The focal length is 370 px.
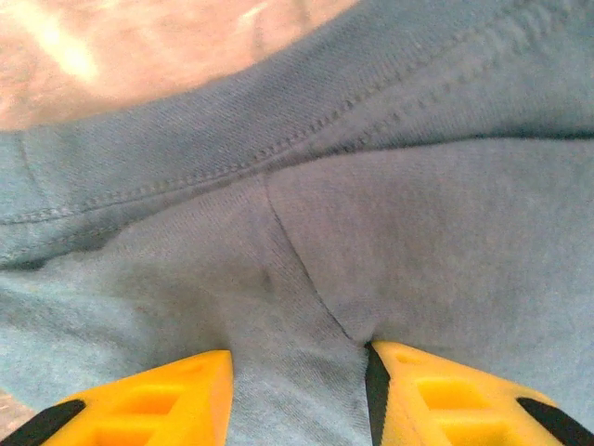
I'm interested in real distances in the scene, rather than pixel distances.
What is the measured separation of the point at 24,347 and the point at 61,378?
0.040 ft

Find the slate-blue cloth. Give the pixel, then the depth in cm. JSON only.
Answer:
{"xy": [306, 279], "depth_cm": 8.3}

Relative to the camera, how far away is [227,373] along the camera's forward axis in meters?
0.09

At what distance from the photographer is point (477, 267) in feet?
0.27

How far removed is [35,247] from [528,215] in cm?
11.0

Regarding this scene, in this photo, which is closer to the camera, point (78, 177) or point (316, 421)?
point (78, 177)

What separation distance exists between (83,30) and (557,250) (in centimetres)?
11.5

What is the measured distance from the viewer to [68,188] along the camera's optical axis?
0.254ft

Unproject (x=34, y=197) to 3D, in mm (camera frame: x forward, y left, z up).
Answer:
(78, 56, 6)

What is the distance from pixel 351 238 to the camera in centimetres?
8.0

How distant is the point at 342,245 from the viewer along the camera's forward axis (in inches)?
3.15

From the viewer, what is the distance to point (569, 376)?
97 mm

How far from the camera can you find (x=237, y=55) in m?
0.07

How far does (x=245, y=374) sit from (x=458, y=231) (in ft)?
0.21

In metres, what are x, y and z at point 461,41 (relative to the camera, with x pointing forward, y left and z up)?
(0.068, -0.032, 0.034)

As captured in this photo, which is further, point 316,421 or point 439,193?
point 316,421

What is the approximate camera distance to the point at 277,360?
91mm

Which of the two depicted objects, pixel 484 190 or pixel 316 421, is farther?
pixel 316 421
